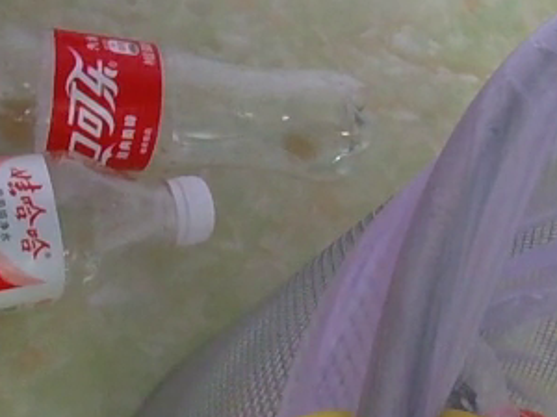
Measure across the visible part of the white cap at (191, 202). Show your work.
Physical span: about 3.1 cm
Edges: (188, 177), (198, 243)
Apparent span = sqrt((198 - 188)^2 + (243 - 177)^2) = 67 px
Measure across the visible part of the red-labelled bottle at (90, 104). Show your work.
Physical span: about 5.4 cm
Edges: (83, 155), (100, 35)
Apparent span = sqrt((100 - 83)^2 + (155 - 35)^2) = 121 px
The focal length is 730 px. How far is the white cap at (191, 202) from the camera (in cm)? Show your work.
Distance = focal length * physical span / apparent span = 730 * 3.1 / 67 = 33.8 cm
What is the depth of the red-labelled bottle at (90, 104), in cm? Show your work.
Distance = focal length * physical span / apparent span = 730 * 5.4 / 121 = 32.6 cm
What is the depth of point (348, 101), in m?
0.45
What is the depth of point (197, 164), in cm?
38.2
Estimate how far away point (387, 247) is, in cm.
10.4
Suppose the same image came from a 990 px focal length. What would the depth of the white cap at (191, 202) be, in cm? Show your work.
Distance = focal length * physical span / apparent span = 990 * 3.1 / 67 = 45.8 cm
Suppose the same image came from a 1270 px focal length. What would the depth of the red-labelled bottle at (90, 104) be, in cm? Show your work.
Distance = focal length * physical span / apparent span = 1270 * 5.4 / 121 = 56.7 cm
